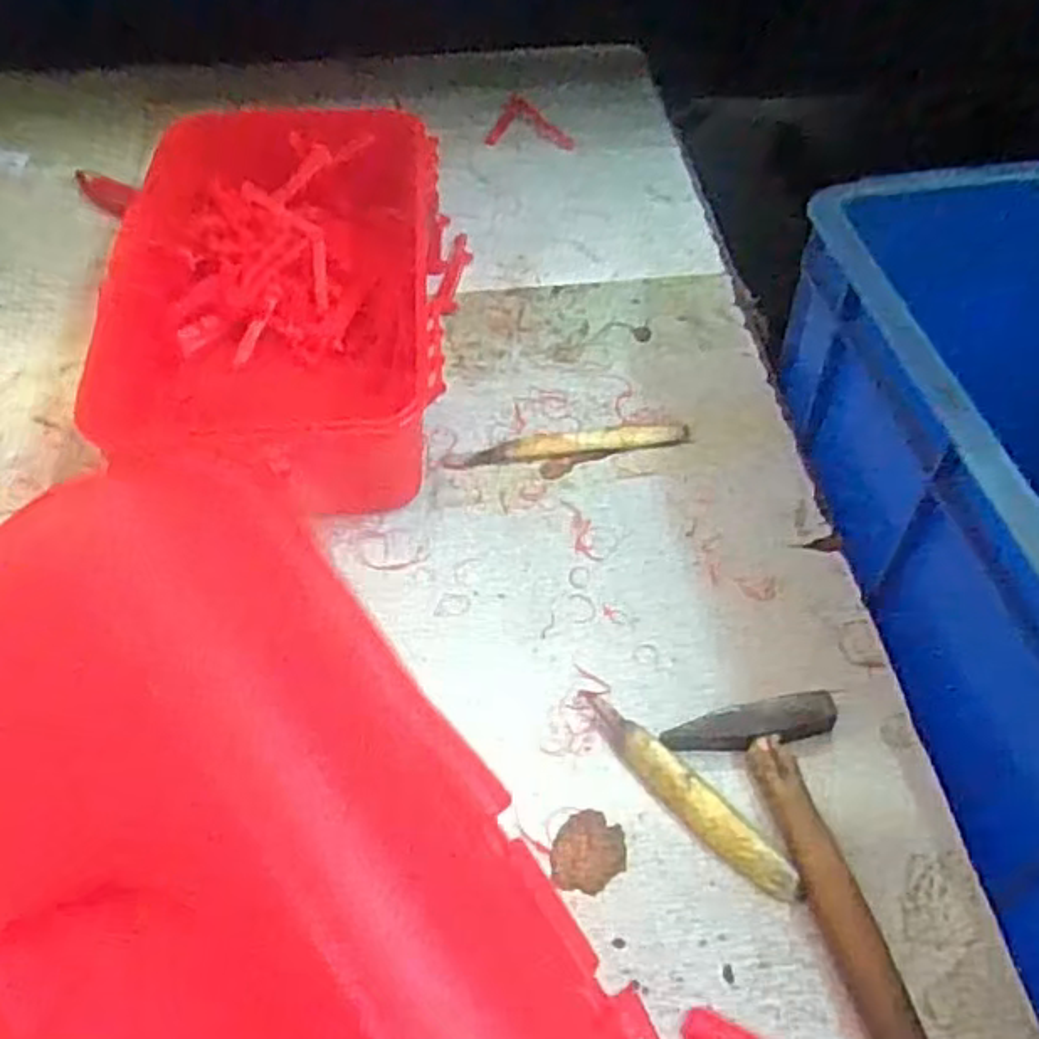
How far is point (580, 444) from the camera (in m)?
0.63
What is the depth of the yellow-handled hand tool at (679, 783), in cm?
48.2
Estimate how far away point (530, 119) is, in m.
0.90
